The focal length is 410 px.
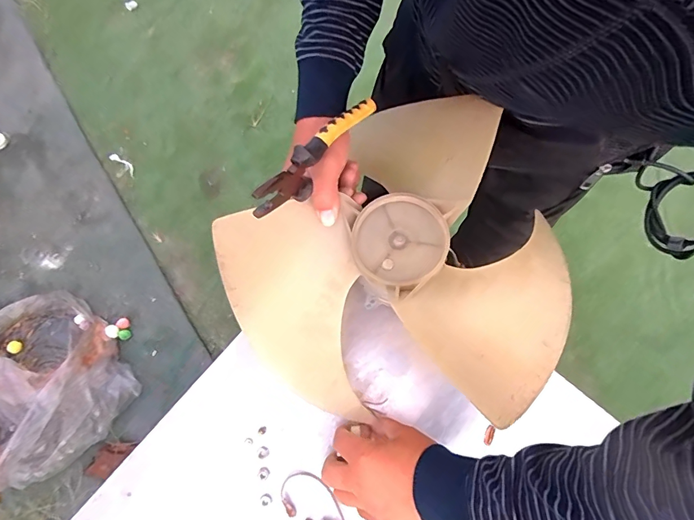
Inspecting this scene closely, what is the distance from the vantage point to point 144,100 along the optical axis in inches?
60.19

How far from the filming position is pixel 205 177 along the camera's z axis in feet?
4.954

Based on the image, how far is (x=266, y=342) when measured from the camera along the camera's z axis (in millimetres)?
463

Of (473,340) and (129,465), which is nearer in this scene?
(473,340)

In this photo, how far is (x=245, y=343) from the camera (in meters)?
0.532

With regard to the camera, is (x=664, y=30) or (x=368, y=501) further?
(x=368, y=501)

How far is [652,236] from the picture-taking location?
0.482 m

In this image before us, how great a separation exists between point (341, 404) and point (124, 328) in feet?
3.730

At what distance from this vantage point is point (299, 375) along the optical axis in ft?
1.509

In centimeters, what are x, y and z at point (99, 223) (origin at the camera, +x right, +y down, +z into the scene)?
(-88.7, -13.0, 148.0)

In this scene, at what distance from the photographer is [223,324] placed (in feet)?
4.878

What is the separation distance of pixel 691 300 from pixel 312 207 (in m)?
1.541

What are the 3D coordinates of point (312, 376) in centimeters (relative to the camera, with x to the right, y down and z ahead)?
(-3.8, 12.9, 45.7)

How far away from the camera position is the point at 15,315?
1.284 metres

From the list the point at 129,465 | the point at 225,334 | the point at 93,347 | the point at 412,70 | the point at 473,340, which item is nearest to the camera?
the point at 473,340

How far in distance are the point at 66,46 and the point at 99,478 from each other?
155.8cm

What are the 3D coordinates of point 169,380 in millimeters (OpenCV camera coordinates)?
(-585, 397, 1360)

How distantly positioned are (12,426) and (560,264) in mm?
1570

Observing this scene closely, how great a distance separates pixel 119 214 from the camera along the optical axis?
1516 mm

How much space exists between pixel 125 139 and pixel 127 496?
1370mm

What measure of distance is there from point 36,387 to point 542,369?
4.639 ft

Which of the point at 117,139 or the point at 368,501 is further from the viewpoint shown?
the point at 117,139

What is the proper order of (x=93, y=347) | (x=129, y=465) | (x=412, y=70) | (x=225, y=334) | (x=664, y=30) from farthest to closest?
(x=225, y=334), (x=93, y=347), (x=412, y=70), (x=129, y=465), (x=664, y=30)
